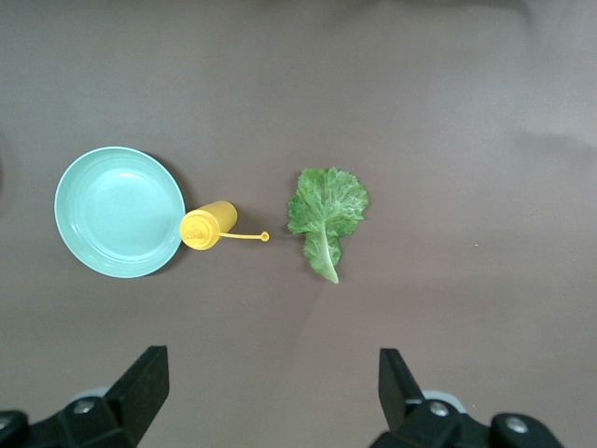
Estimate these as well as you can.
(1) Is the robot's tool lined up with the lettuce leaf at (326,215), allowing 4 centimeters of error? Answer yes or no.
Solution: no
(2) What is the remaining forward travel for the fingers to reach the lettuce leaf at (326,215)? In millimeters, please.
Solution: 381 millimeters in the pointing direction.
